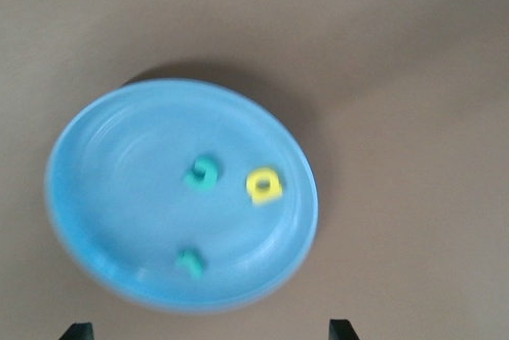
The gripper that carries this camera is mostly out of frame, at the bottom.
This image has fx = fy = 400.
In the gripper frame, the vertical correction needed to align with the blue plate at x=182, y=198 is 3.5 centimetres up.
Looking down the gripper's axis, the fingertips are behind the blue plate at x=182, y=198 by 15.0 centimetres.
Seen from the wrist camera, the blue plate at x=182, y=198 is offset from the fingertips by 3.4 centimetres to the left.
